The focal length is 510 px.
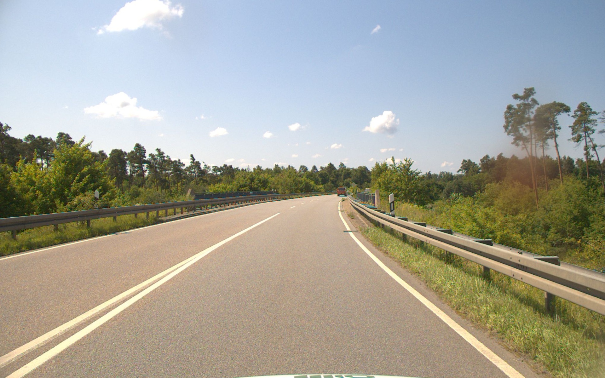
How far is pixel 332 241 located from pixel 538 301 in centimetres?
871

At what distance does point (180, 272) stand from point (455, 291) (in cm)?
483

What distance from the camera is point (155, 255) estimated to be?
11430 mm

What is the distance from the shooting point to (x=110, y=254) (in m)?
11.5

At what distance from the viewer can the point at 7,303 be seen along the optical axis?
6731 mm

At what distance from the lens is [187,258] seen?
10945 millimetres

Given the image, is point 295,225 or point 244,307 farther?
point 295,225

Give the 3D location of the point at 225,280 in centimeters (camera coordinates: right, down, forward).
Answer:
(-135, 148, 838)

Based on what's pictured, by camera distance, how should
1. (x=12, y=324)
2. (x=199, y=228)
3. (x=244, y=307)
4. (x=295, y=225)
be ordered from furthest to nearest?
(x=295, y=225), (x=199, y=228), (x=244, y=307), (x=12, y=324)

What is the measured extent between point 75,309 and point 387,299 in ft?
13.4

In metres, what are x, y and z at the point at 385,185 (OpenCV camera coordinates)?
(11.86, -0.05, 77.02)

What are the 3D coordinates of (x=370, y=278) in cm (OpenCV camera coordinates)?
(108, 151, 867)

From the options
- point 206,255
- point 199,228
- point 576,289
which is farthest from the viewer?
point 199,228

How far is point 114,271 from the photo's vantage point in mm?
9260

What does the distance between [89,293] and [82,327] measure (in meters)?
1.82

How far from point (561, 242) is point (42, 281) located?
71.3 metres

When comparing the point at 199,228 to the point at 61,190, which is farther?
the point at 61,190

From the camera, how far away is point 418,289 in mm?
7851

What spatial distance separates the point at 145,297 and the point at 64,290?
1500 millimetres

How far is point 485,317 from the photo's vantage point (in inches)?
233

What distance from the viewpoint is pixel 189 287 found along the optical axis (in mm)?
7815

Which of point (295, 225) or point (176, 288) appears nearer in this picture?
point (176, 288)

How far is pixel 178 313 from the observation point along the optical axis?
623 cm
